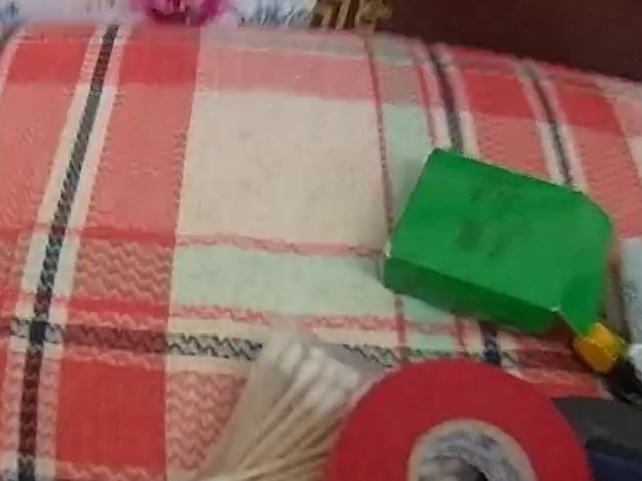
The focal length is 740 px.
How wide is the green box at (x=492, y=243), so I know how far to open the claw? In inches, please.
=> 3.0 in.
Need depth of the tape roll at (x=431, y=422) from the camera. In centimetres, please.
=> 18.9 cm.
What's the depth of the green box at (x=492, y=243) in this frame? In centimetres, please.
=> 24.6 cm.
